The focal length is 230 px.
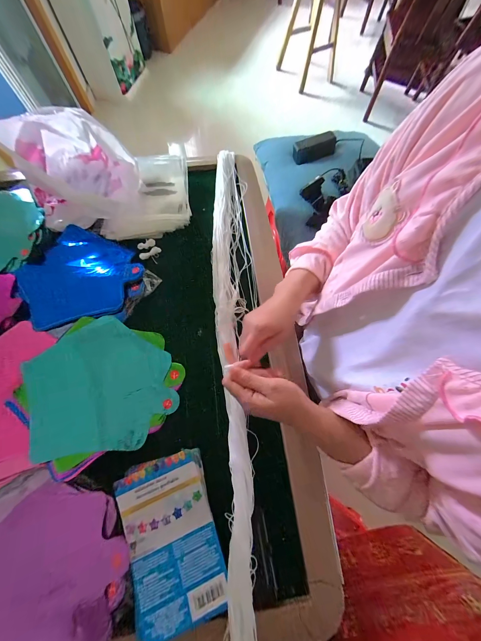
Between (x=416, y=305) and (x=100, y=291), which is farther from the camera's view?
(x=100, y=291)

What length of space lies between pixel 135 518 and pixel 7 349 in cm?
36.5

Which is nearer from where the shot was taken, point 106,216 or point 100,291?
point 100,291

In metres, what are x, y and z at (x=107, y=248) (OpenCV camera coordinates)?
(-0.291, -0.159, 0.499)

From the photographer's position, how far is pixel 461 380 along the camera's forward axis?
175 mm

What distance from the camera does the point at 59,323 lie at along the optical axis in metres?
0.432

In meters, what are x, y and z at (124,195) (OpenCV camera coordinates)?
(-0.268, -0.290, 0.528)

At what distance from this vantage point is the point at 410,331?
0.722ft

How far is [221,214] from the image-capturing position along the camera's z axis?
0.537m

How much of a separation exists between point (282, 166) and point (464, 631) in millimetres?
1113

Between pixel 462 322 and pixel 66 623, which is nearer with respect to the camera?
pixel 462 322

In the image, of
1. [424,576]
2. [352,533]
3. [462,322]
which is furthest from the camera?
[352,533]

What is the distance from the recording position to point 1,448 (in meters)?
0.352

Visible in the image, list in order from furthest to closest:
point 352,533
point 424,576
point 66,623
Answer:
point 352,533 → point 424,576 → point 66,623

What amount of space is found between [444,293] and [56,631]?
0.564 meters

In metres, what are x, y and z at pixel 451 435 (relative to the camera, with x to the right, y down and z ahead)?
(0.171, 0.092, 0.184)

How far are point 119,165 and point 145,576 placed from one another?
771 millimetres

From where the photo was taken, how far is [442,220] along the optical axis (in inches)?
7.50

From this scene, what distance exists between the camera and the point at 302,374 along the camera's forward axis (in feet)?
1.396

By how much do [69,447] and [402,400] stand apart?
43.9 cm

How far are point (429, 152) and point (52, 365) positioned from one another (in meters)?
0.574

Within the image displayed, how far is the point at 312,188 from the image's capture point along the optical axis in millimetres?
664

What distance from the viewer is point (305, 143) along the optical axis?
76.2cm
